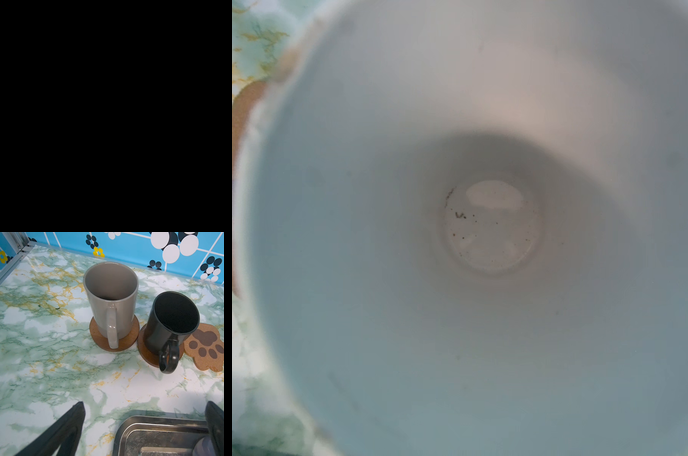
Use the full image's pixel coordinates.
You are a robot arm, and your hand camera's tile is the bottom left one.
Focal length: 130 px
Is the separation between pixel (152, 397) and the camera under 6 inches? (Y/N)
N
distance camera pixel (109, 255)
Report lengths in inches.
Depth: 16.8 inches.
If I'm looking through this camera, how far away is pixel (159, 366), in inches?
Looks like 8.9 inches.
Quick one: pixel (10, 330) nearer the lens than pixel (184, 307)? (Y/N)
N
What's the distance to pixel (71, 415) from the camera position, in inches?
Somewhere near 3.6 inches.
Find the distance between pixel (159, 366) and pixel (51, 325). Report lengths in inches.
Close to 9.7 inches.
From pixel (71, 415), how far is pixel (152, 397), in inches?
About 7.3 inches.
